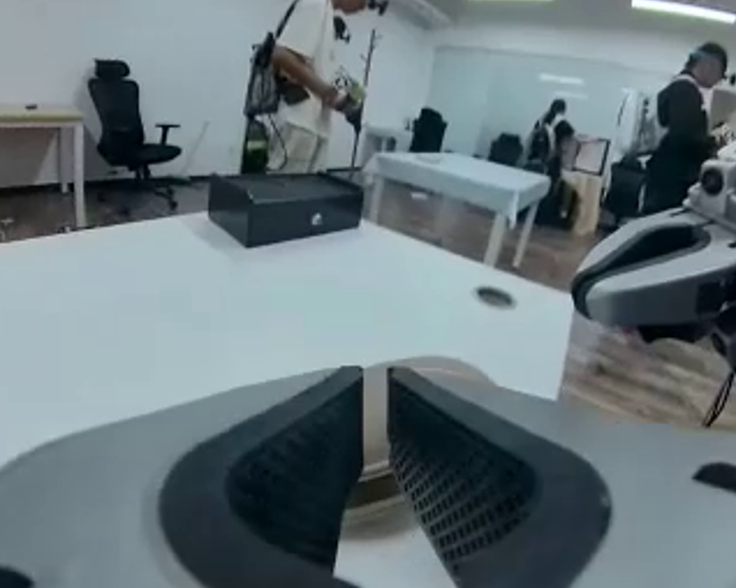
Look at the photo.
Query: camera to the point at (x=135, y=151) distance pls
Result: Looks like 2.285 m.
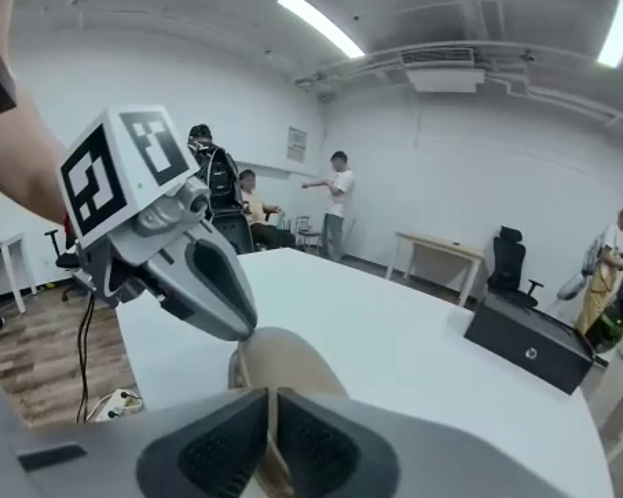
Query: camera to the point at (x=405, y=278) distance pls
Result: Looks like 3.155 m.
